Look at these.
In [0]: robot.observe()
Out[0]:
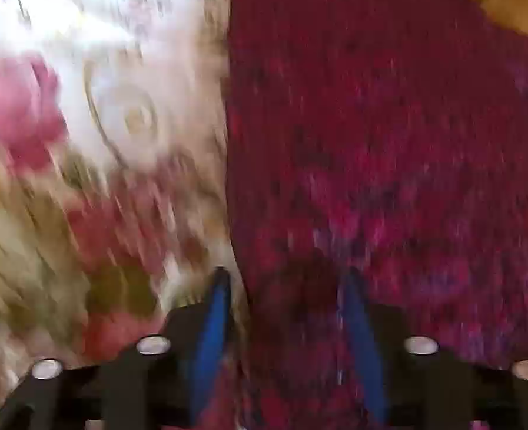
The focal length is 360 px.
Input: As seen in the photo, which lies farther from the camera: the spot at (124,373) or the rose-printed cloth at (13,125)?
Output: the rose-printed cloth at (13,125)
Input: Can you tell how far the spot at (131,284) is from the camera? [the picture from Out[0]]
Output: 13.0 centimeters
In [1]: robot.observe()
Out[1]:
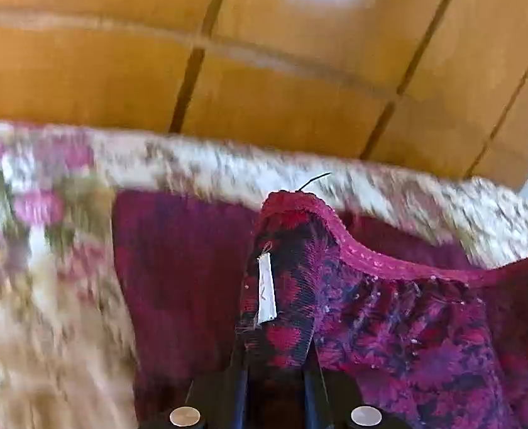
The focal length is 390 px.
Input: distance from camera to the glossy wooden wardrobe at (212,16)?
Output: 48.2 centimeters
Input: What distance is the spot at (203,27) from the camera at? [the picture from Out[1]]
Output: 48.9 centimeters
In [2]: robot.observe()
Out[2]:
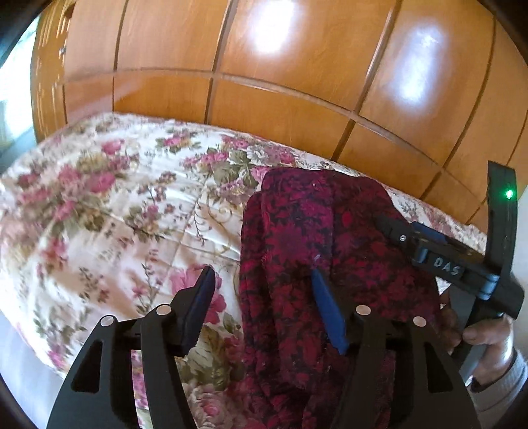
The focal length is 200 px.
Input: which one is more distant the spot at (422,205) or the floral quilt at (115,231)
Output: the spot at (422,205)
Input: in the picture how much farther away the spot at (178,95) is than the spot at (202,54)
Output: 8.7 centimeters
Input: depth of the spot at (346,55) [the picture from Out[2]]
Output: 34.5 centimeters
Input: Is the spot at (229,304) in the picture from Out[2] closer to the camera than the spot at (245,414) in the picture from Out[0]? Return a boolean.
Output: false
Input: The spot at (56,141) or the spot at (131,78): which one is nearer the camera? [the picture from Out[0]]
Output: the spot at (56,141)
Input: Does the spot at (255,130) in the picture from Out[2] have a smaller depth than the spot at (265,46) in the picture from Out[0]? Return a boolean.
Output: false
